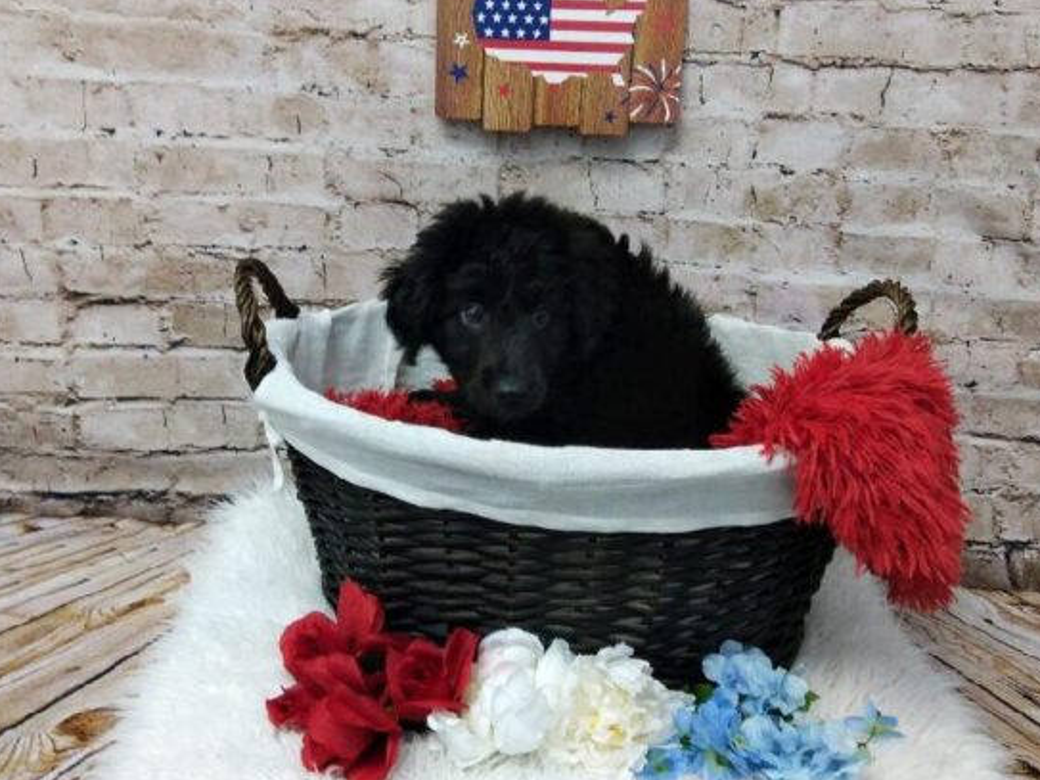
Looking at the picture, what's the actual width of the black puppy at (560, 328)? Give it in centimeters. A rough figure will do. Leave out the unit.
20
